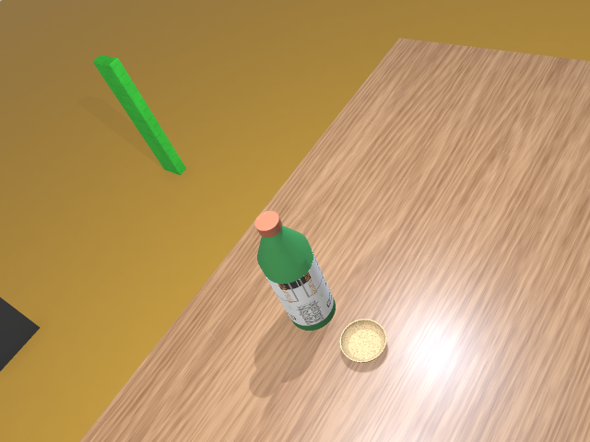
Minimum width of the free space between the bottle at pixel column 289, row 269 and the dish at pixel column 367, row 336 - 3.3 centimeters
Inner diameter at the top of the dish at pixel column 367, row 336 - 6.0 centimeters
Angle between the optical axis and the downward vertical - 43°
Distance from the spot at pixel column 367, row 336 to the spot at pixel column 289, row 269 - 16.2 centimeters
